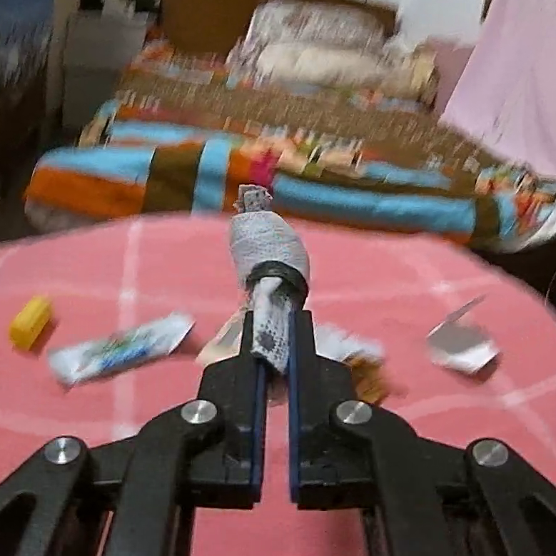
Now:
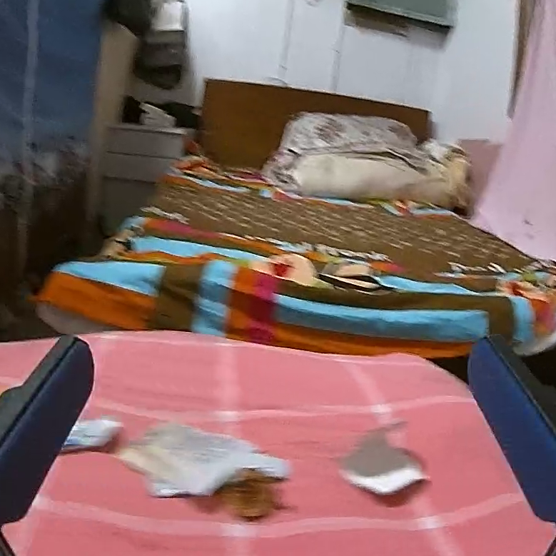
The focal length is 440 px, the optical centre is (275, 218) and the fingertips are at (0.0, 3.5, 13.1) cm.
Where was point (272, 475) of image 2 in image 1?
[375, 359]
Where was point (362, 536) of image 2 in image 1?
[469, 413]
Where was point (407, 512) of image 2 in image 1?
[493, 389]
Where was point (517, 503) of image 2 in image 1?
out of view
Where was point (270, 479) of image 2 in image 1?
[375, 363]
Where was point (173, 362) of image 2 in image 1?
[220, 248]
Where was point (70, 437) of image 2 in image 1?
[139, 344]
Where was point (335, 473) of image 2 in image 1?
[424, 354]
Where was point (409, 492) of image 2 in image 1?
[490, 370]
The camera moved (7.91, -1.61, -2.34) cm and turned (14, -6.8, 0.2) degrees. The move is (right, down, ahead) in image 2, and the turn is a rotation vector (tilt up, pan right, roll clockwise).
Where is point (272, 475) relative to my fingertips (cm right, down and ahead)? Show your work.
Match in image 1: (375, 359)
Lens distortion: large, but it mostly cancels out here
Corrected for the turn = (375, 359) rotated by (-14, 6.8, -0.2) degrees = (449, 499)
Disparity in x = 449 - 272 = 177 px
Pixels from centre = 449 - 275 = 174 px
Depth = (focal length * move right - pixels from centre * move ahead) / disparity = (440 * 7.91 - 174 * (-2.34)) / 177 = (3480.4 - (-407.16)) / 177 = 3887.56 / 177 = 22.0 cm
Right of the camera ≈ -0.2 cm
Down from the camera ≈ 14.7 cm
Offset = (right, down, depth) - fingertips = (-0.2, 14.7, 22.0) - (0.0, 3.5, 13.1) = (-0.2, 11.2, 8.9) cm
Would closing now pinch that exact spot? no
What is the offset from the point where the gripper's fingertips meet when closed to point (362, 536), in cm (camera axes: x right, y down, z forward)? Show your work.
Match in image 1: (469, 413)
Lens distortion: too large to triangulate
Depth by eye ≈ 17.6 cm
Right of the camera ≈ 4.4 cm
Down from the camera ≈ 16.0 cm
Offset = (right, down, depth) - fingertips = (4.4, 16.0, 17.6) - (0.0, 3.5, 13.1) = (4.4, 12.5, 4.5) cm
Would closing now pinch that exact spot? no
